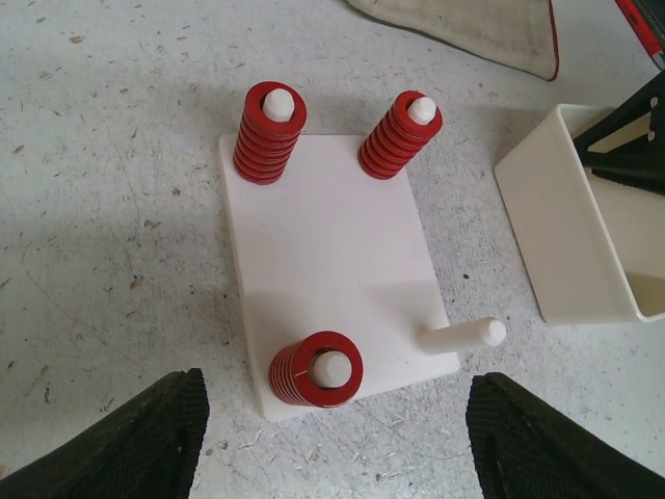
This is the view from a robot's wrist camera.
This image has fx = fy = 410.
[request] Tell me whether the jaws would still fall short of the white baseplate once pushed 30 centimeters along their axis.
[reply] no
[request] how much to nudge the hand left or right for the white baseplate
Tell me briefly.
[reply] 0.7 centimeters left.
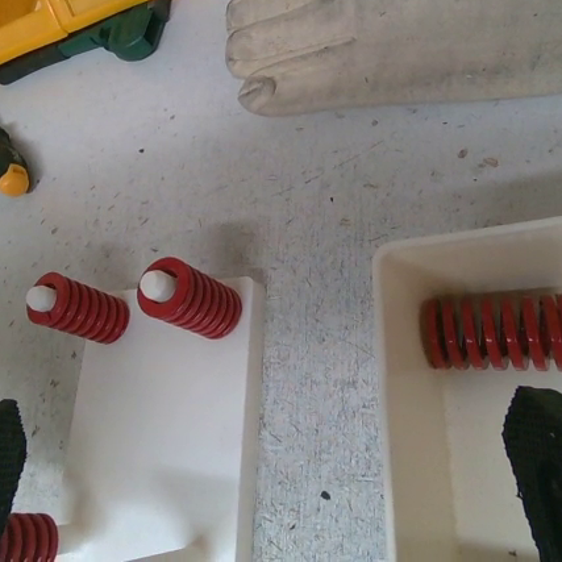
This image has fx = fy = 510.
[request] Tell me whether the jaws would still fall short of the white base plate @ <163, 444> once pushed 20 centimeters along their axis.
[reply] no
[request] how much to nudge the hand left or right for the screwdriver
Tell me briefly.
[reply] 20.9 centimeters left.
